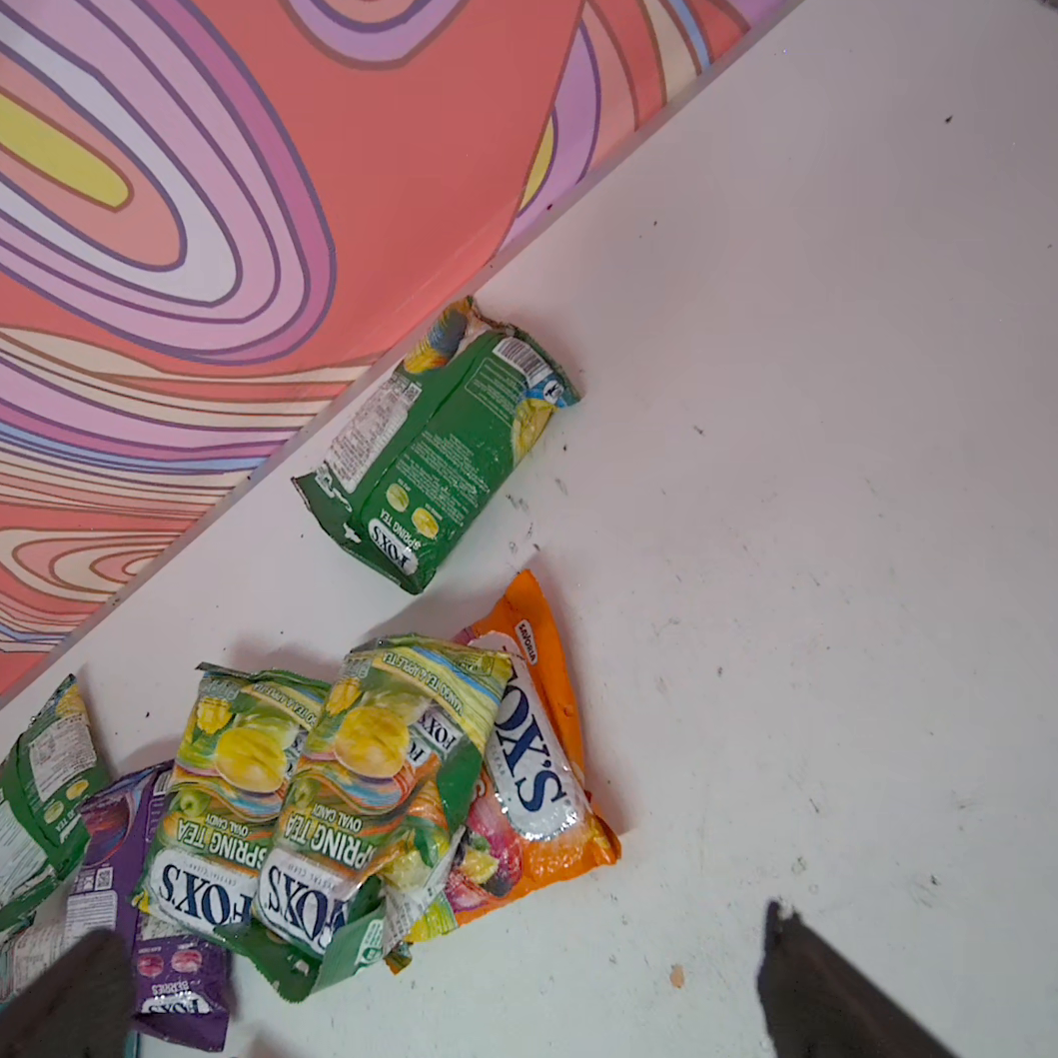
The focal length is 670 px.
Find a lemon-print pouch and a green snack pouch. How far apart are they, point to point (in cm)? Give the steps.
Lemon-print pouch: pixel (250, 721), depth: about 41.6 cm
Green snack pouch: pixel (450, 422), depth: about 38.9 cm
Offset across the image: about 20.7 cm
Depth offset = 41.6 - 38.9 = 2.7 cm
Straight-line distance = sqrt(offset across the image^2 + depth offset^2) = sqrt(20.7^2 + 2.7^2) = 20.9 cm
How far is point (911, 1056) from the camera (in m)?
0.07
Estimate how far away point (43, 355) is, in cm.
46.0
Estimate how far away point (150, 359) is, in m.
0.48
